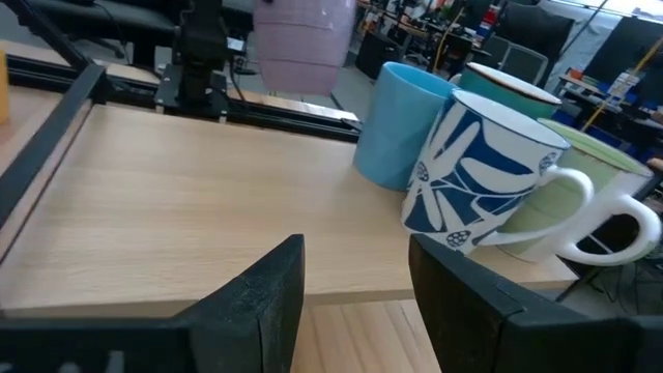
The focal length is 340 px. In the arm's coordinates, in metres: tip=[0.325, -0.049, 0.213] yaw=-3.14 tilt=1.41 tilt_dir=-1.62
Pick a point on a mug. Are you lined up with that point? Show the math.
Mug: pixel (617, 174)
Where the gripper would land if it went straight down: below the image
Gap right in the image ≈ 0.188 m
Gap up in the image ≈ 0.116 m
Image right, in the arm's axes = (cos(yaw), sin(yaw)) = (cos(-3.14), sin(-3.14)) = (-1.000, -0.002)
Image up, in the arm's axes = (-sin(yaw), cos(yaw)) = (0.002, -1.000)
Move = gap right × image right + gap up × image up = 0.188 × (-1.000, -0.002) + 0.116 × (0.002, -1.000) = (-0.188, -0.116) m
New position = tip + move = (0.325, -0.049) + (-0.188, -0.116) = (0.137, -0.165) m
Length of the move = √((-0.188)² + (-0.116)²) = 0.221 m
Lined up (within 0.02 m)? 0.221 ≥ 0.02, so no
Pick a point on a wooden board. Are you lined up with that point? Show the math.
Wooden board: pixel (180, 193)
Where the gripper would land if it went straight down: below the image
Gap right in the image ≈ -0.092 m
Gap up in the image ≈ 0.108 m
Image right, in the arm's axes = (cos(yaw), sin(yaw)) = (cos(-3.14), sin(-3.14)) = (-1.000, -0.002)
Image up, in the arm's axes = (-sin(yaw), cos(yaw)) = (0.002, -1.000)
Move = gap right × image right + gap up × image up = -0.092 × (-1.000, -0.002) + 0.108 × (0.002, -1.000) = (0.092, -0.108) m
New position = tip + move = (0.325, -0.049) + (0.092, -0.108) = (0.417, -0.157) m
Length of the move = √(0.092² + (-0.108)²) = 0.142 m
Lined up (within 0.02 m)? 0.142 ≥ 0.02, so no
